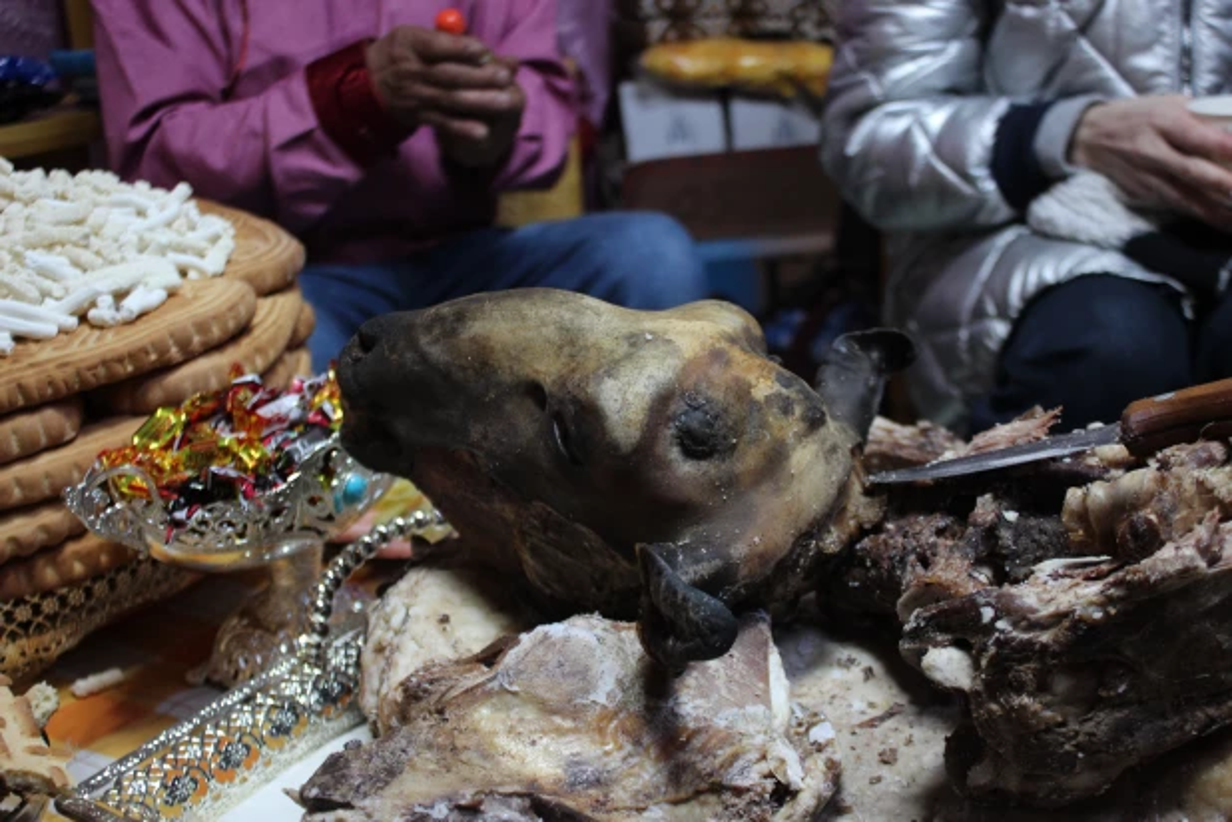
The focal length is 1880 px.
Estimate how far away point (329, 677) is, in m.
1.029
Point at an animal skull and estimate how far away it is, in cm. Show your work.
Location: (622, 449)
Edges: (339, 382), (854, 505)
Apparent size = sqrt((854 - 339)**2 + (505 - 382)**2) = 529 px
Physical size ~ 25.2 cm
Distance from the camera = focal length * physical size / apparent size = 1880 * 25.2 / 529 = 89.6 cm
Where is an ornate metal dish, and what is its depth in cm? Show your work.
Location: (236, 523)
Edges: (88, 527), (387, 487)
Apparent size = sqrt((387 - 88)**2 + (527 - 487)**2) = 302 px
Physical size ~ 16.8 cm
Distance from the camera = focal length * physical size / apparent size = 1880 * 16.8 / 302 = 104.6 cm
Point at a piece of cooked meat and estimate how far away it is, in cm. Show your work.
Location: (431, 629)
Edges: (361, 679), (497, 583)
Apparent size = sqrt((497 - 361)**2 + (679 - 583)**2) = 166 px
Physical size ~ 8.7 cm
Distance from the camera = focal length * physical size / apparent size = 1880 * 8.7 / 166 = 98.5 cm
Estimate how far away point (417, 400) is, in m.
0.934
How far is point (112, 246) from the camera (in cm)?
112.9
